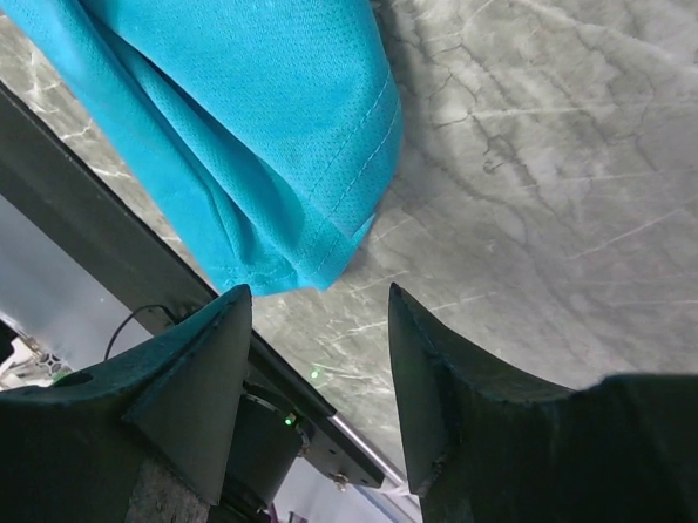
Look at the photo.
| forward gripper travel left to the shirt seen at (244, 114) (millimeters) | 38 |
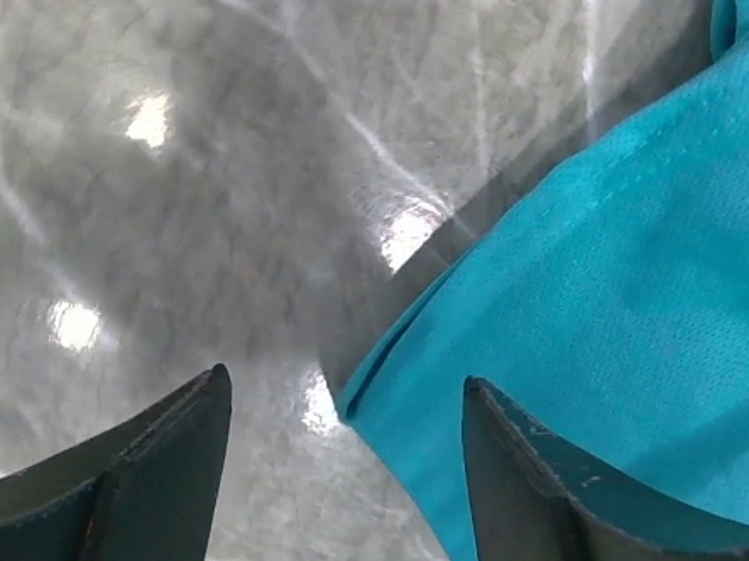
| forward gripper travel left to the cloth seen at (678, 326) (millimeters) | 16 |
